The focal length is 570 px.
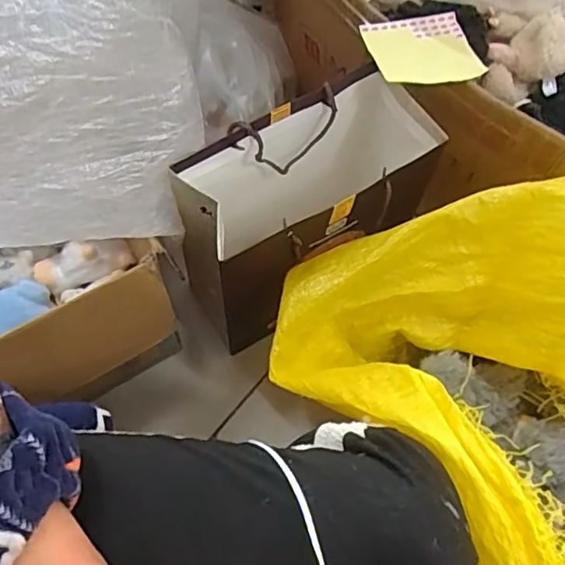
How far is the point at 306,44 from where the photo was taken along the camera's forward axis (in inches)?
33.08

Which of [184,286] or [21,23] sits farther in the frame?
[184,286]

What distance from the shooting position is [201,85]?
2.375 ft

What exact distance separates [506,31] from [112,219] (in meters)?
0.528

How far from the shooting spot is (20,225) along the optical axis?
0.418 meters

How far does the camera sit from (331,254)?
60.3 centimetres

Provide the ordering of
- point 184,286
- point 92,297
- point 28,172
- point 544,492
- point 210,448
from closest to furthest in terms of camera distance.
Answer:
point 210,448, point 28,172, point 544,492, point 92,297, point 184,286

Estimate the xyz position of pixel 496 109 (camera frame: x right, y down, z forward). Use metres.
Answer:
(0.234, -0.190, 0.627)

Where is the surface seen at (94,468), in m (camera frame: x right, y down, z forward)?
(-0.111, 0.110, 0.337)

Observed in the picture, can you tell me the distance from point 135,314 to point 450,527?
1.231ft

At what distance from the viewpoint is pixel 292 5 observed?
79.6 cm

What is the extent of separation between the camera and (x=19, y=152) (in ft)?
1.233

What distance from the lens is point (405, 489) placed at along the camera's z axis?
0.993 feet

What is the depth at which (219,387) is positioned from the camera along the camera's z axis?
2.707 feet

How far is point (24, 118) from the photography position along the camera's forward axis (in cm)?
36.3

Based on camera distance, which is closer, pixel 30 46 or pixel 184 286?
pixel 30 46

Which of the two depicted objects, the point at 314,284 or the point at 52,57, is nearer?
the point at 52,57

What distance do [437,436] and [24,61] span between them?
398 millimetres

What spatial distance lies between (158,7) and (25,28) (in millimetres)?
118

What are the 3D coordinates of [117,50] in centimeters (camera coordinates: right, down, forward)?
(-11.9, -16.6, 41.1)

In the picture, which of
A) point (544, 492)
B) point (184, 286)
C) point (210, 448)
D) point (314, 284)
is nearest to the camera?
point (210, 448)

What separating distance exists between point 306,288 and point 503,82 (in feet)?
1.200

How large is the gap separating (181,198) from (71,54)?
220 millimetres
